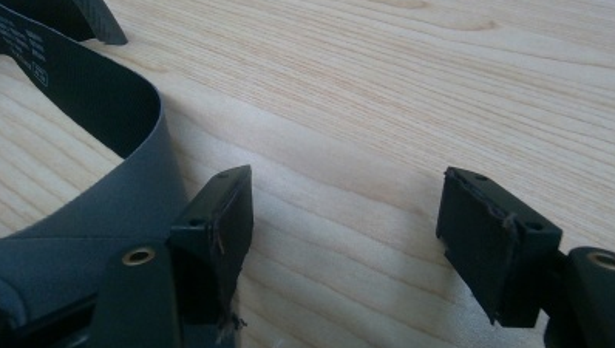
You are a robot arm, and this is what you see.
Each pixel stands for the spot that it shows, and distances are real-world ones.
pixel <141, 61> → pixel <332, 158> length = 10 cm
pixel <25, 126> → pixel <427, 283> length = 16 cm
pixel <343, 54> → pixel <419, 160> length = 6 cm
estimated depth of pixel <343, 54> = 15 cm
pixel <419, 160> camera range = 12 cm
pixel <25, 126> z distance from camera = 13 cm
